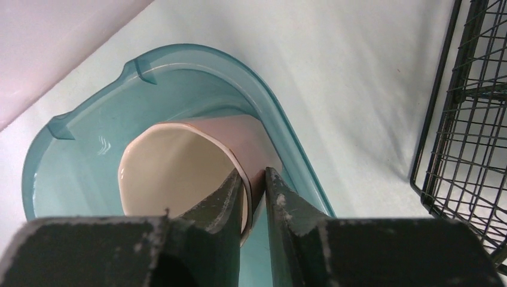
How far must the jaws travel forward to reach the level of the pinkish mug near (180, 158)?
Approximately 0.9 in
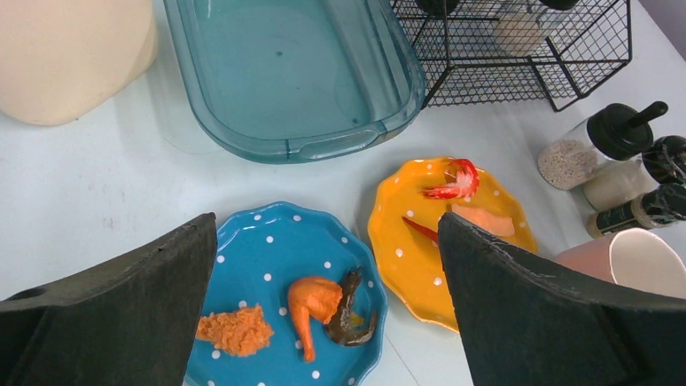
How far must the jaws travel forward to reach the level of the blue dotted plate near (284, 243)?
Approximately 4.5 in
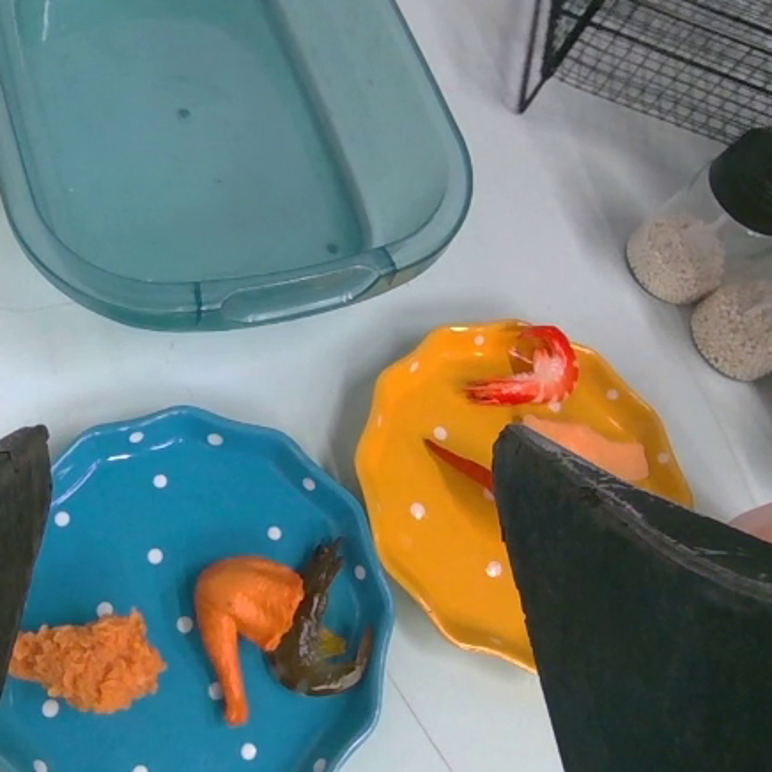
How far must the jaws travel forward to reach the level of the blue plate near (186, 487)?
Approximately 4.5 in
